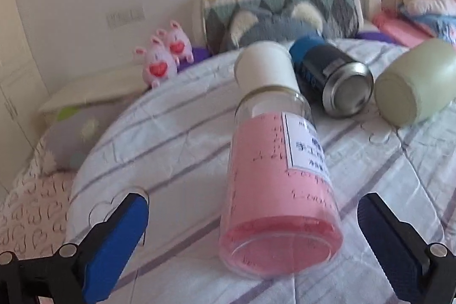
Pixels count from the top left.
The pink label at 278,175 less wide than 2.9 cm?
No.
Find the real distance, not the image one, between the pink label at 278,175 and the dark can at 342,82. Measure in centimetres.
Straight line: 15.3 cm.
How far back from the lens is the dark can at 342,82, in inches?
It's about 9.6 in away.
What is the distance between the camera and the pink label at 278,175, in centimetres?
Roughly 13.0 cm from the viewpoint.
